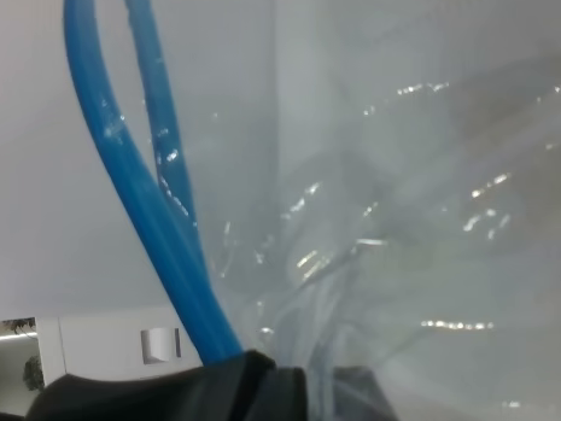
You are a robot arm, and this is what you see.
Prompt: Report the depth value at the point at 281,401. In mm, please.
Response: 102 millimetres

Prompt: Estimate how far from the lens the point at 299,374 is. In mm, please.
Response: 112 millimetres

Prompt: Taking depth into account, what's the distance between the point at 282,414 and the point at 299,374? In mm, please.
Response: 14 millimetres

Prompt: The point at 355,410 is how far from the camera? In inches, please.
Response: 3.9 inches

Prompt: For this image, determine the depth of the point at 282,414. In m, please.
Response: 0.098 metres

